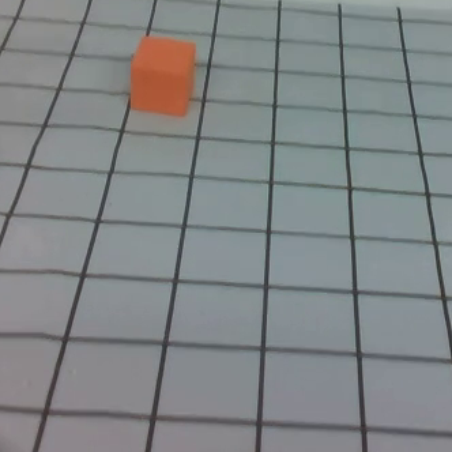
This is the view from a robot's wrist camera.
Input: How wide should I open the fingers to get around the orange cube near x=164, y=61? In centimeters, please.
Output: Around 3.8 centimeters
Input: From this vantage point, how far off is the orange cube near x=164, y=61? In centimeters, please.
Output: Around 52.1 centimeters
